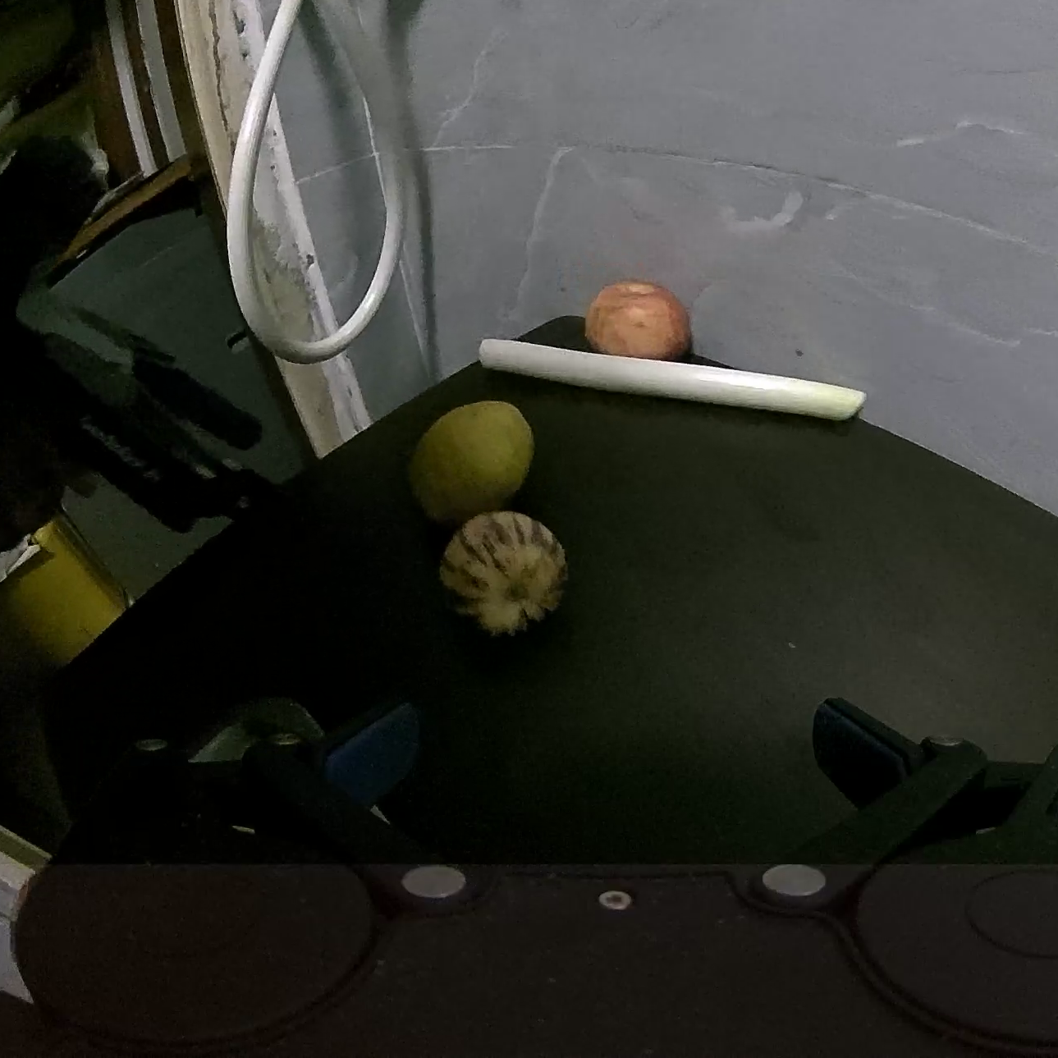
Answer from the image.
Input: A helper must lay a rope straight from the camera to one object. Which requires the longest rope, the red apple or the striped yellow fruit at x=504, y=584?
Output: the red apple
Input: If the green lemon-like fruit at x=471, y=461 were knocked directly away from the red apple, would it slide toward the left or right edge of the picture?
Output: left
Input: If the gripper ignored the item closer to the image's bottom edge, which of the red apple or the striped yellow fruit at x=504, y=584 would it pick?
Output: the red apple
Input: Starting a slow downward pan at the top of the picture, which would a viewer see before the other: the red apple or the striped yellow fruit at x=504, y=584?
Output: the red apple
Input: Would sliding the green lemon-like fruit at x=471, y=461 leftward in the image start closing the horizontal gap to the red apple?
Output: no
